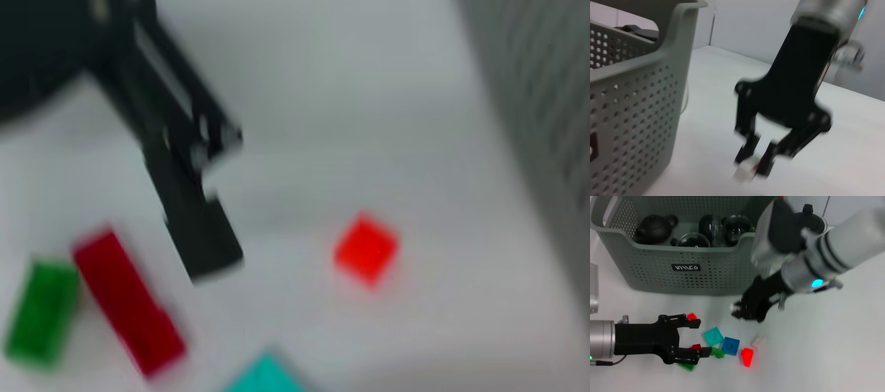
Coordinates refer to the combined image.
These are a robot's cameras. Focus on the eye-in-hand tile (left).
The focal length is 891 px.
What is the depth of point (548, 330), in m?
0.29
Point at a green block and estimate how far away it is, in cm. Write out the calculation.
Location: (41, 309)
Endpoints: (26, 365), (61, 261)
Span in the image = √((61 − 26)² + (365 − 261)²) = 110 px
True span ≈ 3.4 cm
Distance from the camera = focal length × true span ÷ span in the image = 891 × 3.4 ÷ 110 = 27.5 cm
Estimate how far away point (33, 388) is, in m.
0.28
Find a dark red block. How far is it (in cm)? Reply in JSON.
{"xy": [127, 301], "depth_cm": 28.8}
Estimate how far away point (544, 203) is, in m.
0.29
